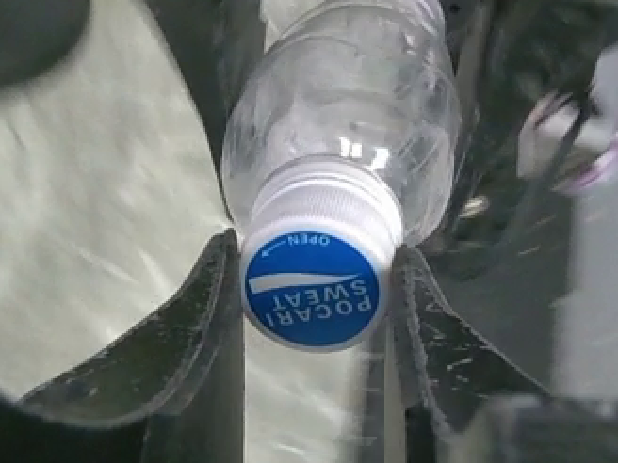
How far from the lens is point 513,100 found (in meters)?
0.175

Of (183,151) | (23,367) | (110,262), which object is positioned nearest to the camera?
(23,367)

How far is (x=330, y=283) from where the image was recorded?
119 mm

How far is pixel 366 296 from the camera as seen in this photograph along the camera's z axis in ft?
0.414

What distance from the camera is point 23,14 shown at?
362 mm

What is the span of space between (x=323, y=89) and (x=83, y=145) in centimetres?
22.8

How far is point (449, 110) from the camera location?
0.600ft

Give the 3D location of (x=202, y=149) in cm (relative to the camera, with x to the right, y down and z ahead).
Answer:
(-5.5, -4.3, 38.7)

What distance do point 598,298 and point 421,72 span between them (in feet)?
0.996

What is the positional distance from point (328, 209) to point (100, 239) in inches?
9.63

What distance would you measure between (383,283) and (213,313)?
1.50 inches

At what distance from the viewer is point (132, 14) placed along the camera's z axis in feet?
1.304

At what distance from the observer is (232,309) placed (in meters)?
0.113

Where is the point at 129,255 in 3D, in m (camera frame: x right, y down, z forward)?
(-0.085, 0.011, 0.360)

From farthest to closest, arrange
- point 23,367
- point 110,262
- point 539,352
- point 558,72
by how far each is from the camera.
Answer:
1. point 539,352
2. point 110,262
3. point 23,367
4. point 558,72

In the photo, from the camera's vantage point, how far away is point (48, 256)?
0.348 m

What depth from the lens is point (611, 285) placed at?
0.440 m

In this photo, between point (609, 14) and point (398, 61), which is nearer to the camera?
point (609, 14)

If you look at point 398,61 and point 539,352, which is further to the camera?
point 539,352

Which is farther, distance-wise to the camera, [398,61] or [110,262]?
[110,262]

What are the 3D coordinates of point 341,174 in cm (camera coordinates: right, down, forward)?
(0.7, -1.1, 14.5)

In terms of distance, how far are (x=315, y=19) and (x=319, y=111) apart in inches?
1.49

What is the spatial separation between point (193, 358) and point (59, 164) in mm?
296
